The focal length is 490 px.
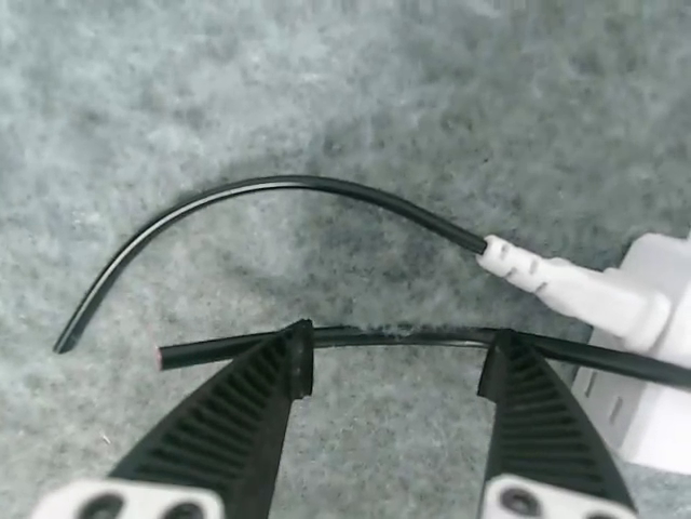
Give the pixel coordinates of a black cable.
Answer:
(398, 338)

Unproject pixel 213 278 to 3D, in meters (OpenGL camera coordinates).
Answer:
(-0.037, -0.005, -0.126)

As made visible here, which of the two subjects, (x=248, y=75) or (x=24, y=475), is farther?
(x=24, y=475)

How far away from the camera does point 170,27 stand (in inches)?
4.19

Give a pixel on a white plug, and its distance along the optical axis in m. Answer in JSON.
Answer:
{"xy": [561, 283], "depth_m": 0.110}

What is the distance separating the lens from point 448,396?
5.43 inches

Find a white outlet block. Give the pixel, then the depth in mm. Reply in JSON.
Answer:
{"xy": [661, 425], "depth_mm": 110}

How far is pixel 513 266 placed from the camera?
11.4 centimetres

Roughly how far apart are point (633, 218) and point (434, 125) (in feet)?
0.180

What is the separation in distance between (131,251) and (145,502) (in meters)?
0.068

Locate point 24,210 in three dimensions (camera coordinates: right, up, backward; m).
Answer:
(-0.082, 0.012, -0.121)

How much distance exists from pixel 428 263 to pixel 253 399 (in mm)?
54

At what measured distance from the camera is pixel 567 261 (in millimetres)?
124

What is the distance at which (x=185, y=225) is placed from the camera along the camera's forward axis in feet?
0.399

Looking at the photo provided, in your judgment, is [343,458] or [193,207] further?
[343,458]

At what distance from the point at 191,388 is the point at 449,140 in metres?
0.097

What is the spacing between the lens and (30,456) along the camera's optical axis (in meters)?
0.145

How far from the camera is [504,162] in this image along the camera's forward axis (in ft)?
0.380

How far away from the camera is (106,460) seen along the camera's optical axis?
146mm
